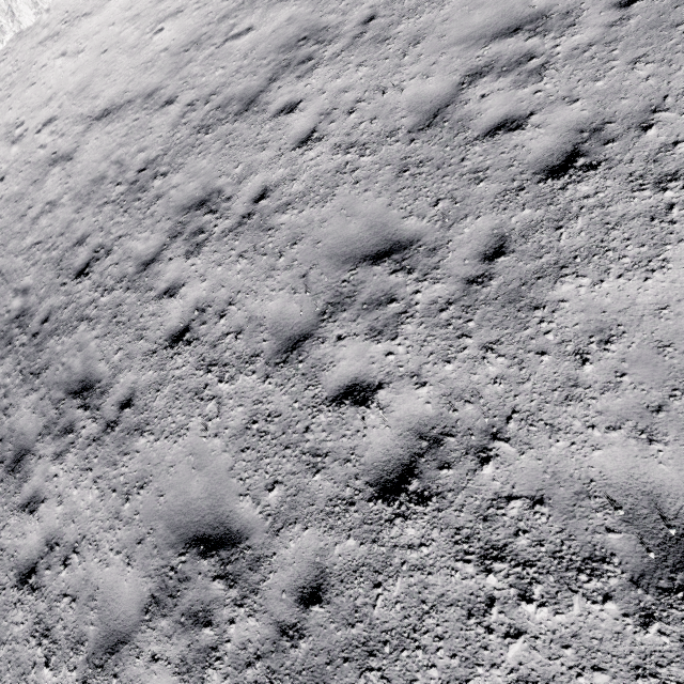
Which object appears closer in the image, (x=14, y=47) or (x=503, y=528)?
(x=503, y=528)

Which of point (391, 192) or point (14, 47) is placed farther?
point (14, 47)

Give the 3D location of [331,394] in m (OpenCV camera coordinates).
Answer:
(-0.12, 0.63, 4.10)

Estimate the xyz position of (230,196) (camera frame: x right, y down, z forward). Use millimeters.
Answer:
(-2083, -2721, 6379)

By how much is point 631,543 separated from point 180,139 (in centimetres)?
1007

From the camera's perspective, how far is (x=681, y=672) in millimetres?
2324

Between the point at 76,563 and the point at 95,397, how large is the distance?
249cm

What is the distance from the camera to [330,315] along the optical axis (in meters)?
4.52

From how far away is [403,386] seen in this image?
3787 mm

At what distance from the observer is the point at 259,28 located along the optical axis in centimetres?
799

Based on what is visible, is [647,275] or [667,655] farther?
[647,275]

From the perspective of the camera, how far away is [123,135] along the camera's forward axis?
9102 millimetres

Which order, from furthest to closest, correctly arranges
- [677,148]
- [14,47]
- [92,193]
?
[14,47]
[92,193]
[677,148]

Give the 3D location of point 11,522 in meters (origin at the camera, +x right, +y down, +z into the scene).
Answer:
(-5.47, 2.98, 5.66)

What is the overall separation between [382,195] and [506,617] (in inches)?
195

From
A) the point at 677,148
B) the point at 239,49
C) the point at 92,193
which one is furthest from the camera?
the point at 92,193

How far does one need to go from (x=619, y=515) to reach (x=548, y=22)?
6432mm

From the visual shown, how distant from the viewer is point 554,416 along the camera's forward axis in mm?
3135

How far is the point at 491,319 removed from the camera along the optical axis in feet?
12.1

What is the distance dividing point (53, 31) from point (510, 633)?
71.1ft

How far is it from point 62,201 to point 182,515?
9728mm

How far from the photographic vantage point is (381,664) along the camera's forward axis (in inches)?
116

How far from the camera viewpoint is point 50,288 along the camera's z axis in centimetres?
807
